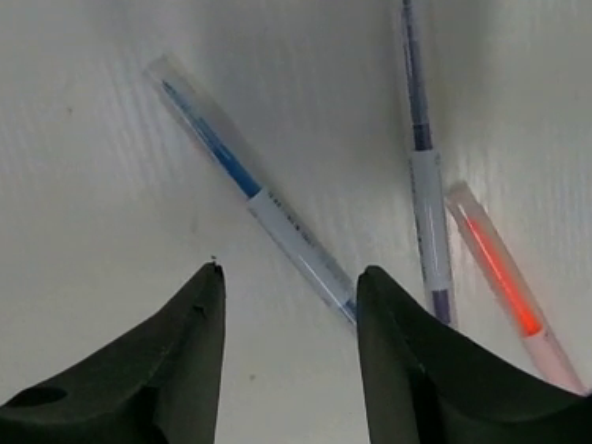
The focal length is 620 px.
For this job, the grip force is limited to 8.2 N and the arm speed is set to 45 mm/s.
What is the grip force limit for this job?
The grip force limit is 8.2 N.
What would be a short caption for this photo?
Gripper above three colourful pen-like sticks
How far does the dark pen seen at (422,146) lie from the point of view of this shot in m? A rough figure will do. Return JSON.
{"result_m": 0.19}
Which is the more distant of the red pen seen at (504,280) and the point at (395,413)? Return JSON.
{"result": "red pen seen at (504,280)"}
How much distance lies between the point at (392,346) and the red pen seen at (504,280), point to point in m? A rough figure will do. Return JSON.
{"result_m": 0.12}
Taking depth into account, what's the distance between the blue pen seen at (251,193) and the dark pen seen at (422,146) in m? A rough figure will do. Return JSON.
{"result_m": 0.06}
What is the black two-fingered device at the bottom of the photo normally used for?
It is normally used for grasping and holding objects.
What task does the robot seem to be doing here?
It seems to be reaching to pick up one of the pen-like items lying on a pale surface.
